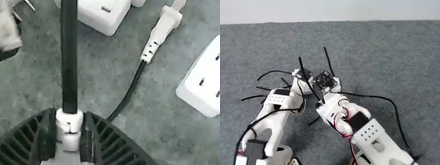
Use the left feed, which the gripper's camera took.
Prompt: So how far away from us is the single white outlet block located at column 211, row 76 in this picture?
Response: ~21.4 cm.

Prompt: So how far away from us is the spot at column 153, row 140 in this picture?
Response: ~22.5 cm.

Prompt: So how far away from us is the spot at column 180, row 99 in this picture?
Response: ~23.2 cm.

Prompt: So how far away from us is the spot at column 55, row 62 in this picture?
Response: ~23.4 cm.

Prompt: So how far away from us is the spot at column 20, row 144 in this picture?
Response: ~10.6 cm.

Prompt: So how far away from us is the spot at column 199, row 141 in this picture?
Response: ~22.7 cm.

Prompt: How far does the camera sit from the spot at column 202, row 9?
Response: ~24.8 cm.

